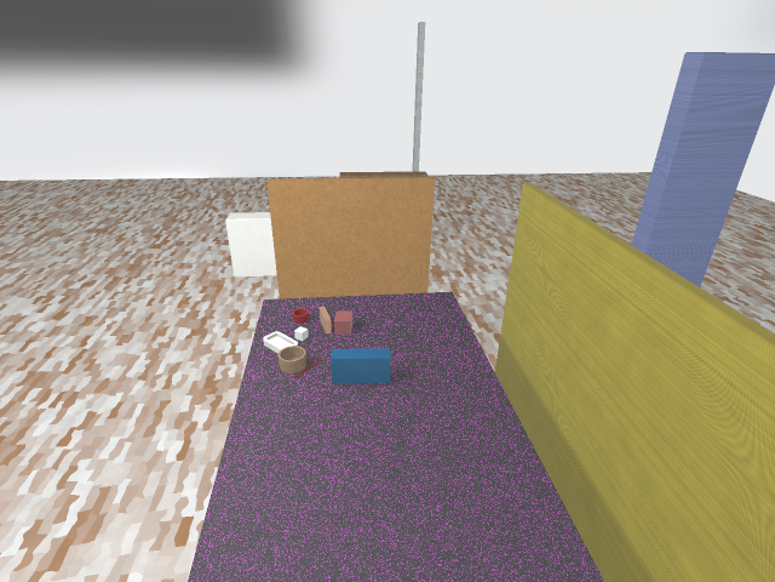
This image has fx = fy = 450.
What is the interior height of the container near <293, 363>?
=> 0.026 m
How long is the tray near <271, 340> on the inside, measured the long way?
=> 0.066 m
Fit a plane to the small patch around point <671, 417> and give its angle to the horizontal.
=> 90°
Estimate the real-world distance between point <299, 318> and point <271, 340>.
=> 0.095 m
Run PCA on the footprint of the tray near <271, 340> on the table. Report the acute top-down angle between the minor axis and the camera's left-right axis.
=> 51°
